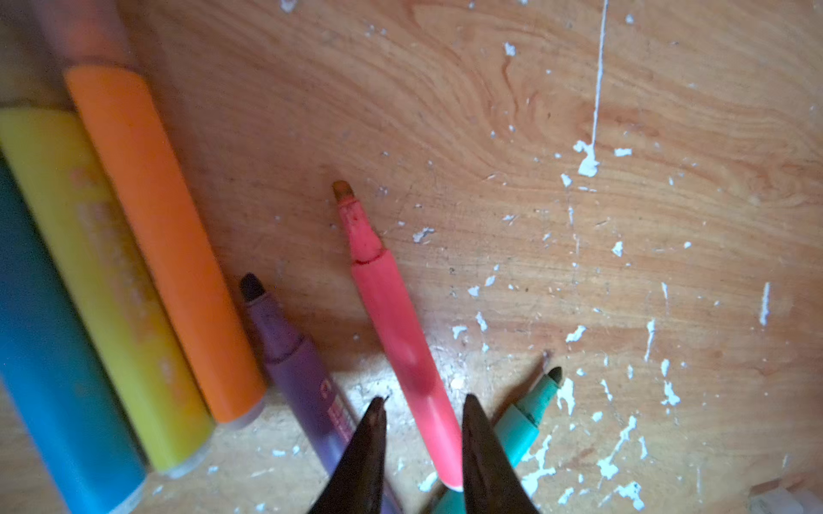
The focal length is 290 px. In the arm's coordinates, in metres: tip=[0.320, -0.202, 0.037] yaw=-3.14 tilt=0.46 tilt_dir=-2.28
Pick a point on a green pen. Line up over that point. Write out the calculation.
Green pen: pixel (530, 413)
Going straight down, the gripper lands at: (405, 390)
Gap right in the picture ≈ 0.057 m
Gap up in the picture ≈ -0.021 m
Picture right, in the arm's axes = (cos(yaw), sin(yaw)) = (cos(-3.14), sin(-3.14)) = (-1.000, -0.002)
Picture up, in the arm's axes = (-sin(yaw), cos(yaw)) = (0.002, -1.000)
Move = gap right × picture right + gap up × picture up = 0.057 × (-1.000, -0.002) + (-0.021) × (0.002, -1.000) = (-0.057, 0.021) m
Target = tip + move = (0.320, -0.202) + (-0.057, 0.021) = (0.263, -0.181) m
Distance to move = √((-0.057)² + 0.021²) = 0.061 m
Lined up before the move (within 0.02 m)? 0.061 ≥ 0.02, so no
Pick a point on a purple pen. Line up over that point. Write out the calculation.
Purple pen: pixel (293, 356)
Going straight down, the gripper lands at: (405, 390)
Gap right in the picture ≈ -0.037 m
Gap up in the picture ≈ 0.018 m
Picture right, in the arm's axes = (cos(yaw), sin(yaw)) = (cos(-3.14), sin(-3.14)) = (-1.000, -0.002)
Picture up, in the arm's axes = (-sin(yaw), cos(yaw)) = (0.002, -1.000)
Move = gap right × picture right + gap up × picture up = -0.037 × (-1.000, -0.002) + 0.018 × (0.002, -1.000) = (0.037, -0.018) m
Target = tip + move = (0.320, -0.202) + (0.037, -0.018) = (0.357, -0.220) m
Distance to move = √(0.037² + (-0.018)²) = 0.041 m
Lined up before the move (within 0.02 m)? 0.041 ≥ 0.02, so no
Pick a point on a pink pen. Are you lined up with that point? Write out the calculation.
Pink pen: pixel (391, 311)
Going straight down, the gripper lands at: (405, 390)
Gap right in the picture ≈ -0.005 m
Gap up in the picture ≈ 0.029 m
Picture right, in the arm's axes = (cos(yaw), sin(yaw)) = (cos(-3.14), sin(-3.14)) = (-1.000, -0.002)
Picture up, in the arm's axes = (-sin(yaw), cos(yaw)) = (0.002, -1.000)
Move = gap right × picture right + gap up × picture up = -0.005 × (-1.000, -0.002) + 0.029 × (0.002, -1.000) = (0.005, -0.029) m
Target = tip + move = (0.320, -0.202) + (0.005, -0.029) = (0.325, -0.231) m
Distance to move = √(0.005² + (-0.029)²) = 0.029 m
Lined up (within 0.02 m)? 0.029 ≥ 0.02, so no
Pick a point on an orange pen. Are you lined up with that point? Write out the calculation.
Orange pen: pixel (164, 240)
Going straight down, the gripper lands at: (405, 390)
Gap right in the picture ≈ -0.068 m
Gap up in the picture ≈ 0.054 m
Picture right, in the arm's axes = (cos(yaw), sin(yaw)) = (cos(-3.14), sin(-3.14)) = (-1.000, -0.002)
Picture up, in the arm's axes = (-sin(yaw), cos(yaw)) = (0.002, -1.000)
Move = gap right × picture right + gap up × picture up = -0.068 × (-1.000, -0.002) + 0.054 × (0.002, -1.000) = (0.068, -0.054) m
Target = tip + move = (0.320, -0.202) + (0.068, -0.054) = (0.388, -0.256) m
Distance to move = √(0.068² + (-0.054)²) = 0.087 m
Lined up (within 0.02 m)? 0.087 ≥ 0.02, so no
